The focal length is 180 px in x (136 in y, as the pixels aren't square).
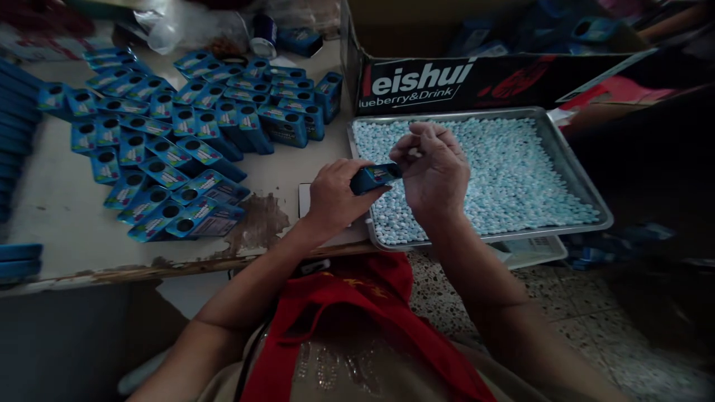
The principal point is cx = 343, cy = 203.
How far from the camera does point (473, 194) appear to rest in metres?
0.379

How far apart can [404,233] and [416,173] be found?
172mm

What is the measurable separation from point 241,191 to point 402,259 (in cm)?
42.5

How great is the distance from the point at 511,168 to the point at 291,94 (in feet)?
1.711

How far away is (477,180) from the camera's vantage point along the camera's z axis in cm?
39.1

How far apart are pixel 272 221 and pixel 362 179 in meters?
0.231

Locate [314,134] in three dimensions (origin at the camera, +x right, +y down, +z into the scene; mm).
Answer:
(-64, -203, 397)

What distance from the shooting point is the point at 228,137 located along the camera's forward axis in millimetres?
340

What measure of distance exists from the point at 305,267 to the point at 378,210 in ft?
0.823

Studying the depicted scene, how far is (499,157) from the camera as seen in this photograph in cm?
41.9

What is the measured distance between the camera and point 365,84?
1.073ft

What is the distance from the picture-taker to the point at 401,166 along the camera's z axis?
0.861ft

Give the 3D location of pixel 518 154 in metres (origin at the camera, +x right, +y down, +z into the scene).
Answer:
(0.423, -0.157, 0.431)

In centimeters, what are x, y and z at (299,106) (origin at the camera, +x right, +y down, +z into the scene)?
(-8.3, -24.2, 33.8)

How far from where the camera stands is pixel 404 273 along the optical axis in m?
0.438

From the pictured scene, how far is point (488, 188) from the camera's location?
392 millimetres

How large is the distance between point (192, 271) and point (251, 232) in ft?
0.417

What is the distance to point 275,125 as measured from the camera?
34.1 cm
